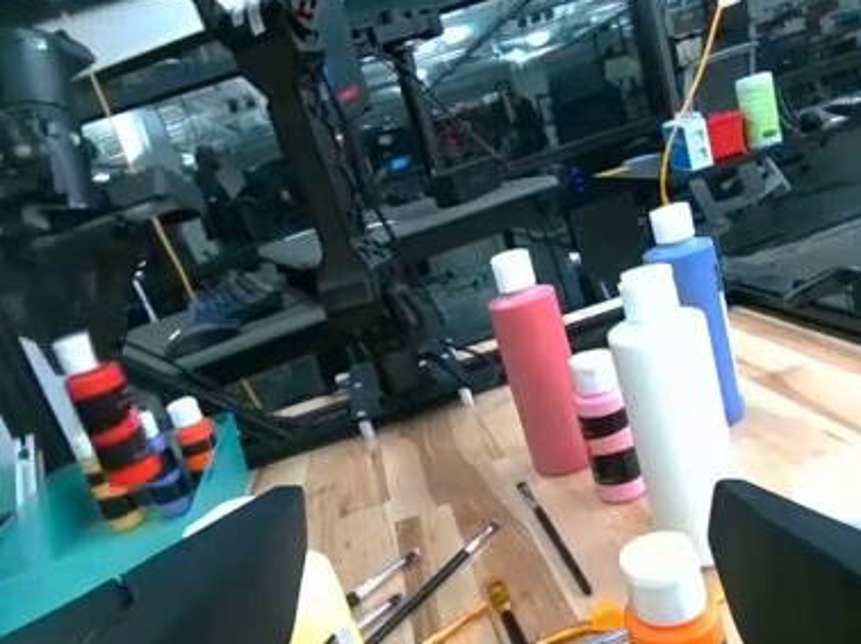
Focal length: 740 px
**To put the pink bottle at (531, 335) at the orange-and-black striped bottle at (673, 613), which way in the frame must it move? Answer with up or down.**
Down

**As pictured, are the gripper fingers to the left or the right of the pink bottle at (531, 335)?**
Left

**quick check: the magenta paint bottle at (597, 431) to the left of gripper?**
No

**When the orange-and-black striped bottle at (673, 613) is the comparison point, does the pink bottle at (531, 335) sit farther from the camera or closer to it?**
Farther

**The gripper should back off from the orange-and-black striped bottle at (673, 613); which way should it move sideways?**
Left

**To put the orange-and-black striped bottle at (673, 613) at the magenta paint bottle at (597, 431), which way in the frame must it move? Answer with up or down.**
Up

